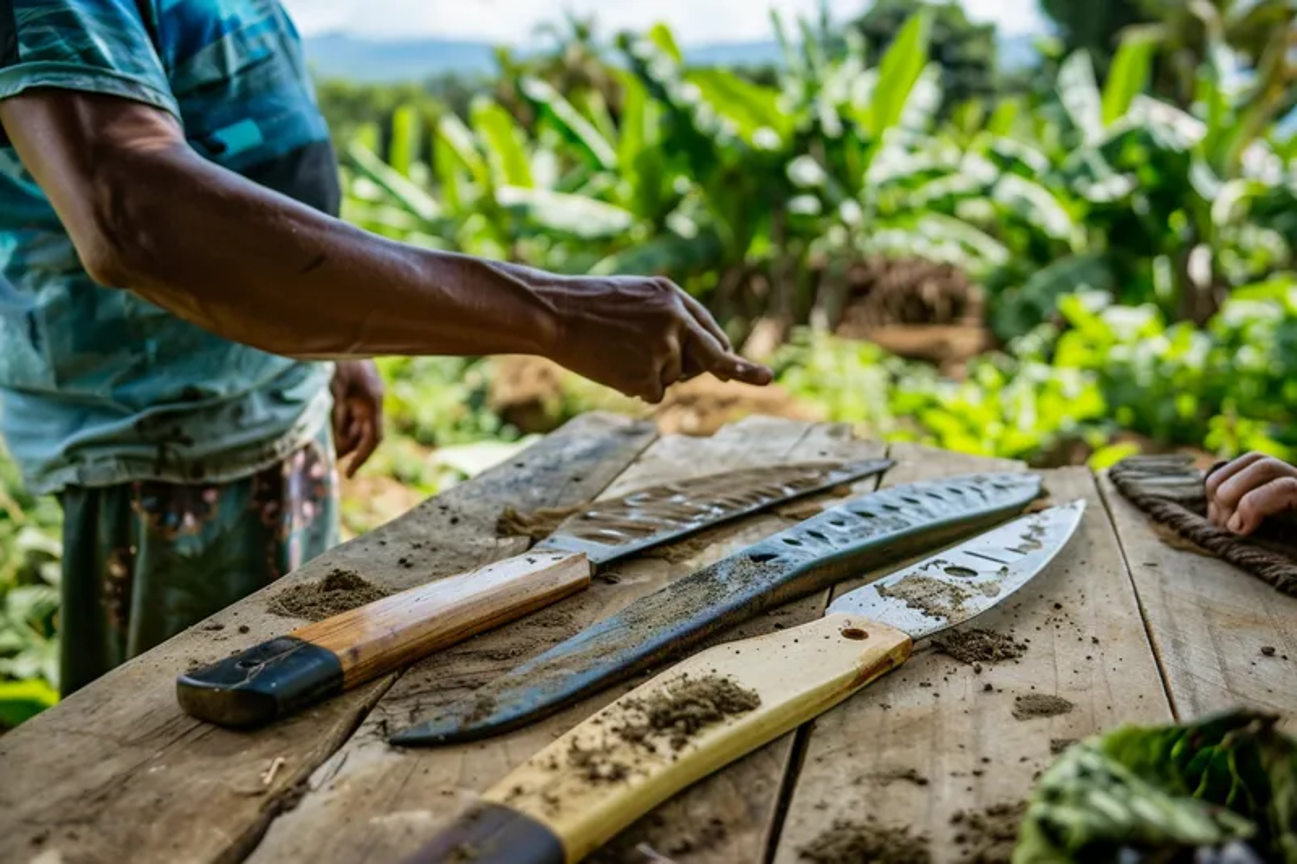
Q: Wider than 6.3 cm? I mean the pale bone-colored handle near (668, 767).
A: no
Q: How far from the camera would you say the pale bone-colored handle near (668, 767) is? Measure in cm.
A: roughly 64.4 cm
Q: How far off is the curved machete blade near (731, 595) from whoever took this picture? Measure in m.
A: roughly 0.790 m
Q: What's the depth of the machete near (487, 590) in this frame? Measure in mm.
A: roughly 785 mm
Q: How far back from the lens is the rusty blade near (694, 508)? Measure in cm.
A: roughly 94.5 cm
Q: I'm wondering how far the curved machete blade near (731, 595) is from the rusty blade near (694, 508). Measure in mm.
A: roughly 159 mm
